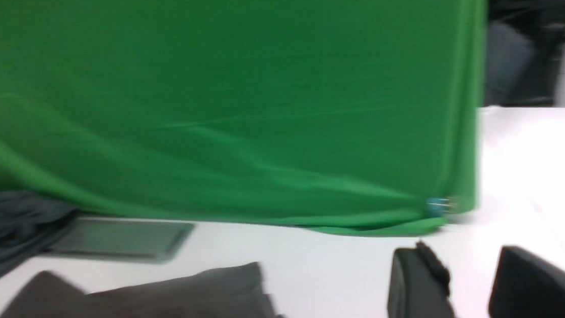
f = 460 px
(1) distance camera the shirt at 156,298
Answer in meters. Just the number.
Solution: 0.601
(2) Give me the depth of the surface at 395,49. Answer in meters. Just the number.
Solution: 0.644
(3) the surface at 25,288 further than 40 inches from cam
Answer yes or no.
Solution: No.
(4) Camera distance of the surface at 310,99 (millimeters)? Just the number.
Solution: 693
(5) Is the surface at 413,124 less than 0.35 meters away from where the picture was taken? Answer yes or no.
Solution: No.
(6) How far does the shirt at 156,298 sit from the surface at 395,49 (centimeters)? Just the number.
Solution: 46.6
